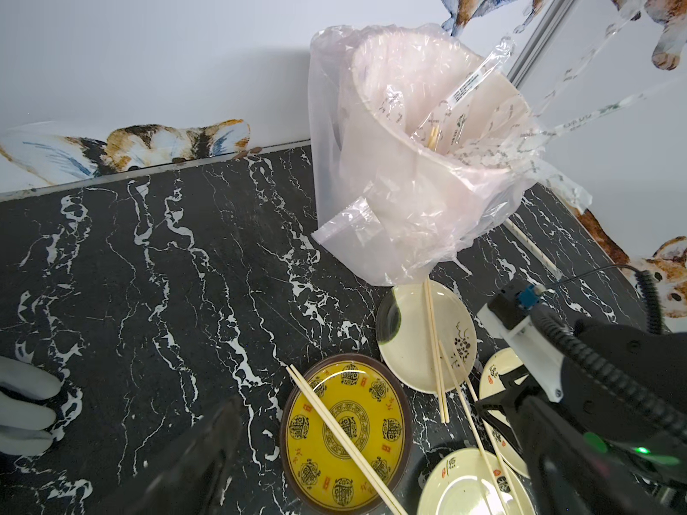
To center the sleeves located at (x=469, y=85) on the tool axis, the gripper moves 9.8 cm right and 9.8 cm up.
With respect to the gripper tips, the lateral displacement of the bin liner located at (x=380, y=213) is 0.1 cm left.
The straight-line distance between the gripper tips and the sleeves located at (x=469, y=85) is 33.3 cm.
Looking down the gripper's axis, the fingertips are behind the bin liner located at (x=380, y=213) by 18.7 cm.
